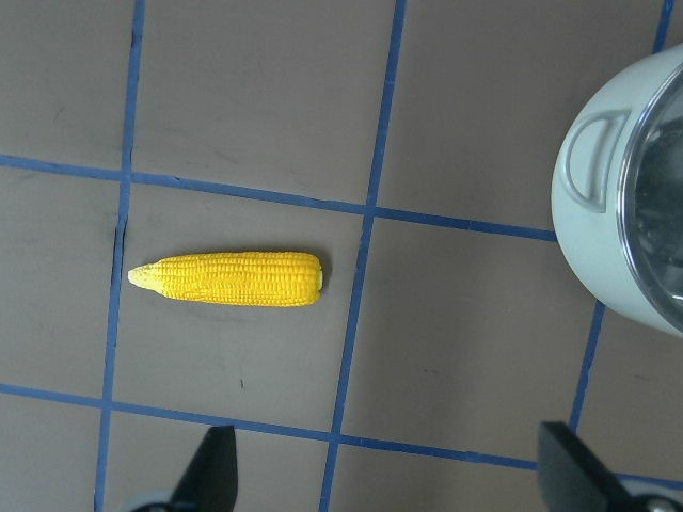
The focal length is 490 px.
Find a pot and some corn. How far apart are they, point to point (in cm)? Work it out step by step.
Pot: at (617, 180), depth ≈ 34.4 cm
Corn: at (279, 280), depth ≈ 44.6 cm
Difference in the image plane ≈ 26.0 cm
Depth difference = 44.6 - 34.4 = 10.2 cm
Straight-line distance = sqrt(difference in the image plane^2 + depth difference^2) = sqrt(26.0^2 + 10.2^2) = 27.9 cm
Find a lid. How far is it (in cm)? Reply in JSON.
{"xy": [648, 205], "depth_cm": 43.6}
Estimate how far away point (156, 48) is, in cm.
46.4
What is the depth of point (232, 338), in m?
0.50
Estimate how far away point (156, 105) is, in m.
0.47
